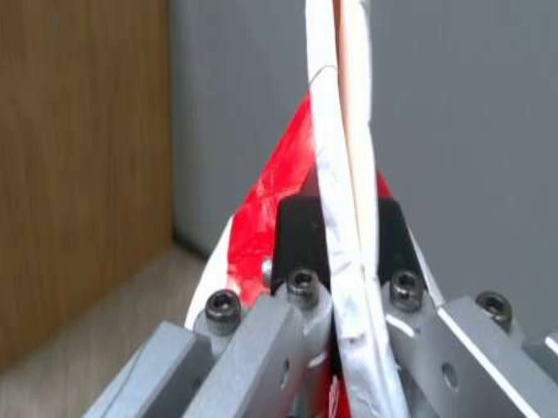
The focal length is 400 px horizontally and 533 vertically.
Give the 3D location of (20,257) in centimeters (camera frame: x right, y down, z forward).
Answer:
(-27.9, 3.9, 44.8)

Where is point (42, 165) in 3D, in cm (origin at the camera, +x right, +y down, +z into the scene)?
(-25.5, -3.6, 43.9)

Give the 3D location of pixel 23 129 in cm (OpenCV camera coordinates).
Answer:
(-25.7, -6.1, 41.0)

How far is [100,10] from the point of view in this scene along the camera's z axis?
439 mm

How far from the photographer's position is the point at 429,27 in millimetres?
336

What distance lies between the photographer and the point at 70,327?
1.703 ft

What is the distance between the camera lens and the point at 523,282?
37.0 cm

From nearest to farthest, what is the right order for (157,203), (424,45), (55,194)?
(424,45)
(55,194)
(157,203)

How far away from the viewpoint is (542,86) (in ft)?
0.996

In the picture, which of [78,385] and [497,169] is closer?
[497,169]

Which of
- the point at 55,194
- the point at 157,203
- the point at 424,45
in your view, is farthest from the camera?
the point at 157,203

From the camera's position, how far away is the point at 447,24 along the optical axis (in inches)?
12.91

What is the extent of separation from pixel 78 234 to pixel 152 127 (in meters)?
0.140

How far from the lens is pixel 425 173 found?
15.25 inches

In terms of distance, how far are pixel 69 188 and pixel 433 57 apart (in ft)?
1.347

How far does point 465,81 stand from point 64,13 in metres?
0.393

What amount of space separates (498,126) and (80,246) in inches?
18.86

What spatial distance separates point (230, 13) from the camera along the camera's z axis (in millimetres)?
454

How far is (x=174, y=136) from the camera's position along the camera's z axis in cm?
59.1

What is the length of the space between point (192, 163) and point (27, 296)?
0.234m

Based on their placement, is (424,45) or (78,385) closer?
(424,45)

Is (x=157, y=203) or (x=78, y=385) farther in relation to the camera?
(x=157, y=203)

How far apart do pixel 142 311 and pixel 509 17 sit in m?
0.492
